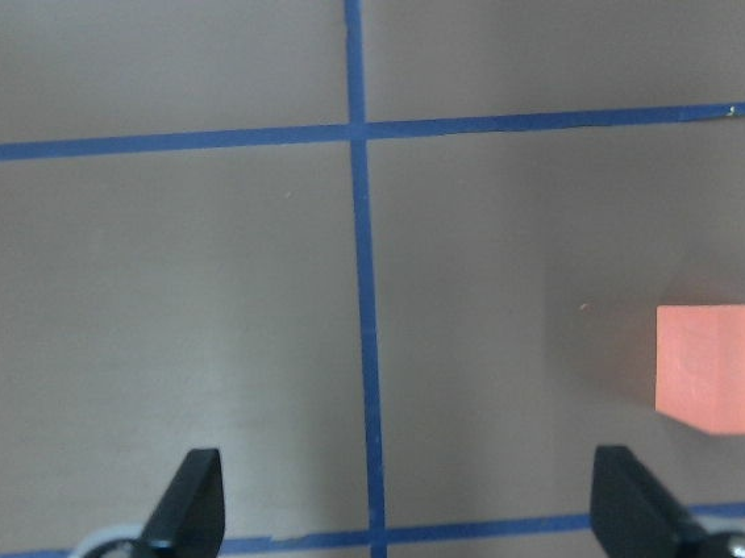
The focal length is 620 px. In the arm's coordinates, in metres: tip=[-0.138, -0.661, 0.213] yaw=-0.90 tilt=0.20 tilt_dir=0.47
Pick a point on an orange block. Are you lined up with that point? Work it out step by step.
Orange block: at (715, 348)
Where the gripper would land: (376, 373)
Error right in the picture ≈ 0.173 m
Error up in the picture ≈ 0.017 m
Picture right, in the arm's axes = (cos(yaw), sin(yaw)) = (cos(-0.90), sin(-0.90)) = (0.622, -0.783)
Picture up, in the arm's axes = (-sin(yaw), cos(yaw)) = (0.783, 0.622)
Move = error right · picture right + error up · picture up = 0.173 · (0.622, -0.783) + 0.017 · (0.783, 0.622) = (0.121, -0.125) m
Goal = tip + move = (-0.138, -0.661) + (0.121, -0.125) = (-0.017, -0.786) m
Length of the move = √(0.121² + (-0.125)²) = 0.174 m
Lined up (within 0.02 m)? 0.174 ≥ 0.02, so no
